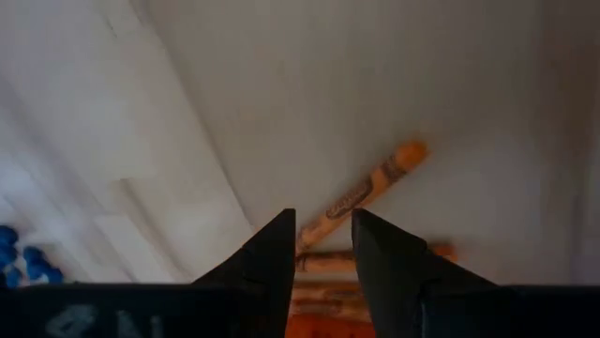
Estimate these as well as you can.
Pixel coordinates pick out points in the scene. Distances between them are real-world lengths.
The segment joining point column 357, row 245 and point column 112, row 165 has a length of 16 centimetres.
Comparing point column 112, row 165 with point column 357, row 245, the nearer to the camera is point column 357, row 245.
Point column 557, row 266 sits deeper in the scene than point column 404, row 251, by 4 centimetres.
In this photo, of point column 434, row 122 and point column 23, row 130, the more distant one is point column 23, row 130.
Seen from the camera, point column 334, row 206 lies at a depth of 14 centimetres.
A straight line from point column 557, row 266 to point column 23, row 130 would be 29 centimetres long.
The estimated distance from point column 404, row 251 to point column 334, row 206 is 7 centimetres.
